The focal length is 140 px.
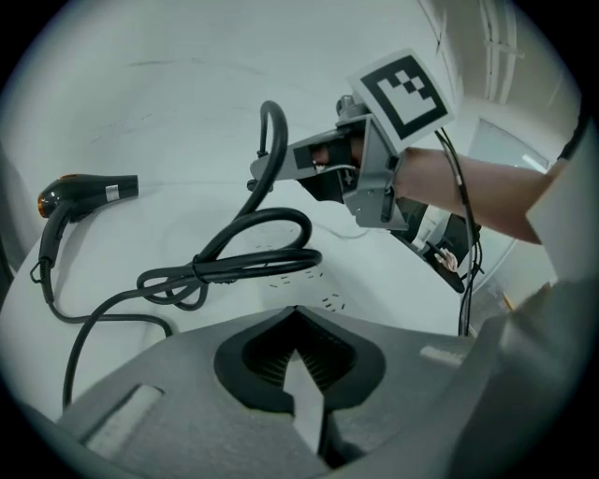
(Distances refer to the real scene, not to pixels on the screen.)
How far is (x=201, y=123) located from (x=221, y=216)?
25.6cm

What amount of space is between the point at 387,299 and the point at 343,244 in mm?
130

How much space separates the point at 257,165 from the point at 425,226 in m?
2.303

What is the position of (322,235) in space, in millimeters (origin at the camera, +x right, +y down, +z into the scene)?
(49, -5, 281)

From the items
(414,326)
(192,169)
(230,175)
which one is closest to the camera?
(414,326)

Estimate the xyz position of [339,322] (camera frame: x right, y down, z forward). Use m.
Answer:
(0.026, 0.053, 0.079)

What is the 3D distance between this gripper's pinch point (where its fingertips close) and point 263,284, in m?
0.063

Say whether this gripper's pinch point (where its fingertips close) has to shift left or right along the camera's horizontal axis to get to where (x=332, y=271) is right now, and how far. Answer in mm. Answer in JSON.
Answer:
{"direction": "right", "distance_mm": 44}

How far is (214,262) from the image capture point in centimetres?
8.8

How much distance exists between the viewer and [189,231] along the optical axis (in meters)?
0.187

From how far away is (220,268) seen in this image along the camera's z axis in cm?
8.6

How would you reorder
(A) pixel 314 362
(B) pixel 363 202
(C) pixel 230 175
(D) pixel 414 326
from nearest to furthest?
(A) pixel 314 362, (B) pixel 363 202, (D) pixel 414 326, (C) pixel 230 175

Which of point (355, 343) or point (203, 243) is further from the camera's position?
point (203, 243)

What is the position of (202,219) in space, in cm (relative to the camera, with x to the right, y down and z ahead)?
(-16.5, -3.2, 21.7)

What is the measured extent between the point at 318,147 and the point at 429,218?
2.252 m

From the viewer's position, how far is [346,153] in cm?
10.9

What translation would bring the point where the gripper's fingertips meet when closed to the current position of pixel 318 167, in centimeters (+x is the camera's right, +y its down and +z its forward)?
(1.1, -11.9, 1.3)

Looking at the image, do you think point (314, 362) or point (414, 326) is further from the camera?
point (414, 326)

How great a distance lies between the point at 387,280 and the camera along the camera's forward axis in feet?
0.735

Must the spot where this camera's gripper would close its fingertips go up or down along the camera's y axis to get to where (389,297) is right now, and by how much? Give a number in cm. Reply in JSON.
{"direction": "down", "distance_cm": 4.1}

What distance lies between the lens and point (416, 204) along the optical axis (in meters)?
0.965

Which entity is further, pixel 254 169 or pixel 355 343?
pixel 254 169

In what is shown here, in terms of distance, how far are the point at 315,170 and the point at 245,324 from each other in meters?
0.133

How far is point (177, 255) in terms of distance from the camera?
148mm

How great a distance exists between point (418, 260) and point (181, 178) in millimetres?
693

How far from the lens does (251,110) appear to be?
285mm

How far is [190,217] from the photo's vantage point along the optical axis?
212 millimetres
